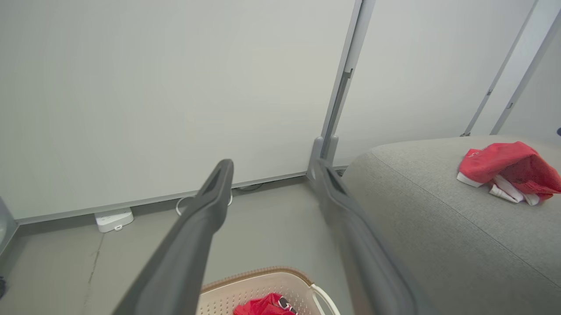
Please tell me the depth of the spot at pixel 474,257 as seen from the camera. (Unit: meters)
approximately 0.338 m
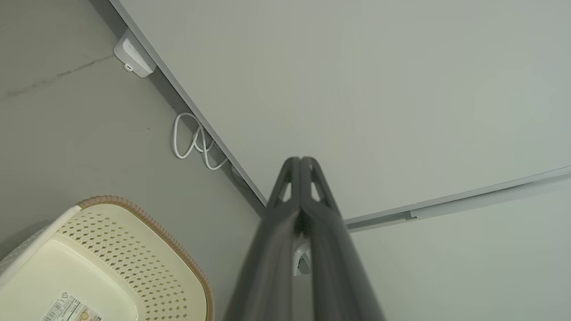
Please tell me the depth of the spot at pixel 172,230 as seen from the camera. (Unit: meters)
approximately 0.664 m
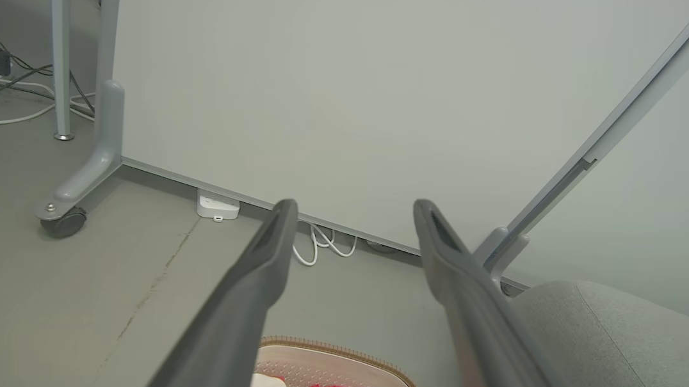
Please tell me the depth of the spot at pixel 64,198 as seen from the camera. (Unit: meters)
approximately 0.577 m
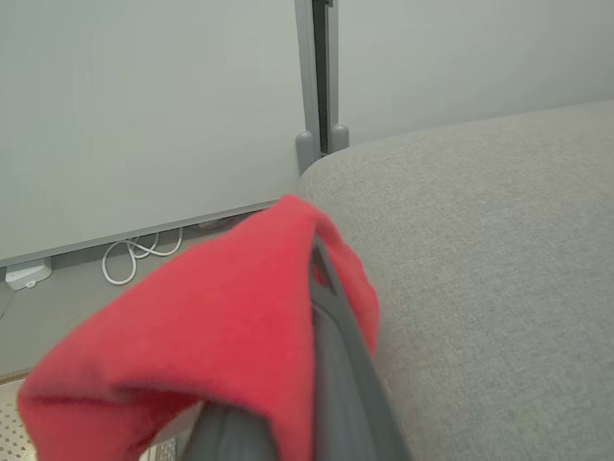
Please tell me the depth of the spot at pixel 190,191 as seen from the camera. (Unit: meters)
approximately 0.750 m
